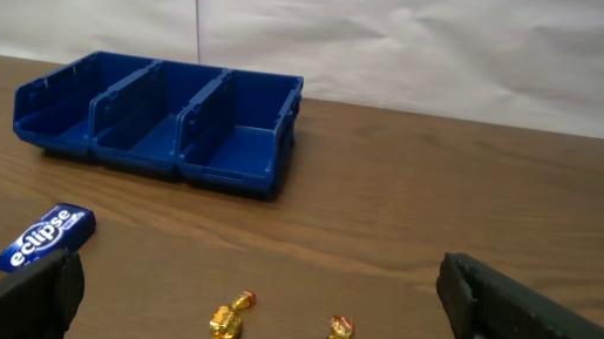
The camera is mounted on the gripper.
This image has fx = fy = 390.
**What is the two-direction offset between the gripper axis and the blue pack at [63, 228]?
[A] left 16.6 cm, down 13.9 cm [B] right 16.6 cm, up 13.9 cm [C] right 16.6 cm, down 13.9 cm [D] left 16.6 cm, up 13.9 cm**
[A]

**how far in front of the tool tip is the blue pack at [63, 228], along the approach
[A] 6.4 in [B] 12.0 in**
[A]

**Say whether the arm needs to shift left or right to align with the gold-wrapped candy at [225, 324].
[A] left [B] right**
[A]

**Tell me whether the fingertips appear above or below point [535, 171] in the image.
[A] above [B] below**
[B]

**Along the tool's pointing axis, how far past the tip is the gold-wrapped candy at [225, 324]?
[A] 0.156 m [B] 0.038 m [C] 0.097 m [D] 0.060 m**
[C]

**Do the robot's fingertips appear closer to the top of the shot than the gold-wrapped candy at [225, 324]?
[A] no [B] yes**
[B]

